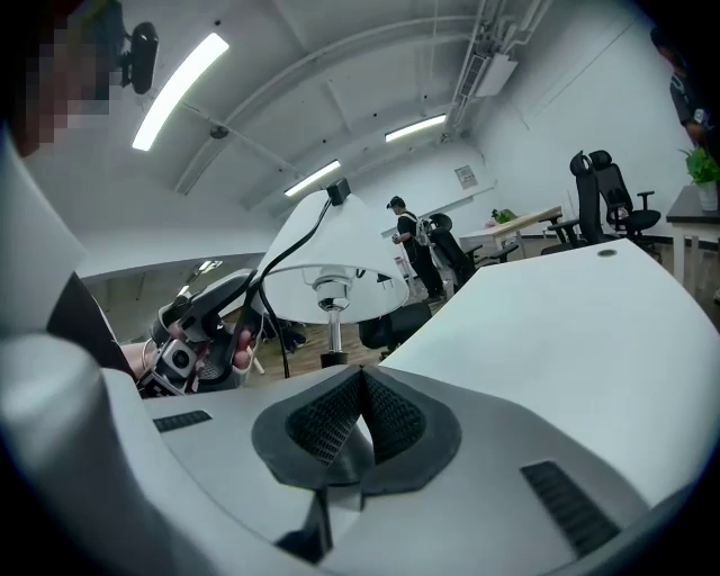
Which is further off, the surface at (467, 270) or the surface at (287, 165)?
the surface at (287, 165)
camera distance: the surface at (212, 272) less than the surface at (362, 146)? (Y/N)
N
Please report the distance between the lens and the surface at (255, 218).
3.65 m
